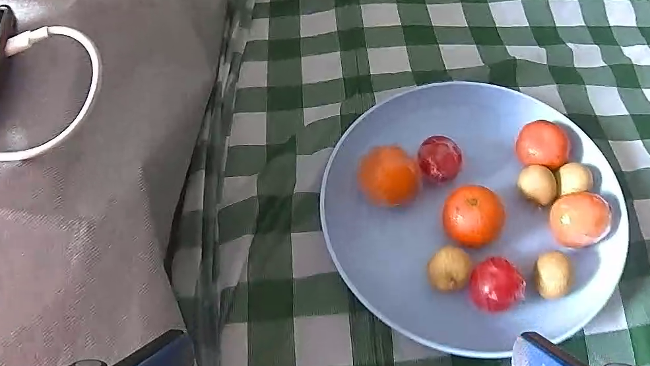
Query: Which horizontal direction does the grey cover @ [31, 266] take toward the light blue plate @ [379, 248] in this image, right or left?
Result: Right.
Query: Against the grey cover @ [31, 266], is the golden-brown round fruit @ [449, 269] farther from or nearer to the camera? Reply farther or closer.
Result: Farther.
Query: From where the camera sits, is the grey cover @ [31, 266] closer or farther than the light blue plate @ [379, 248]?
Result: Closer.
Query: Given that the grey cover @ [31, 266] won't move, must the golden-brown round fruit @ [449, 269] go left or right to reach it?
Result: Left.
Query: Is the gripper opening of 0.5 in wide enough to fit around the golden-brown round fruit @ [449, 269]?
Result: No.
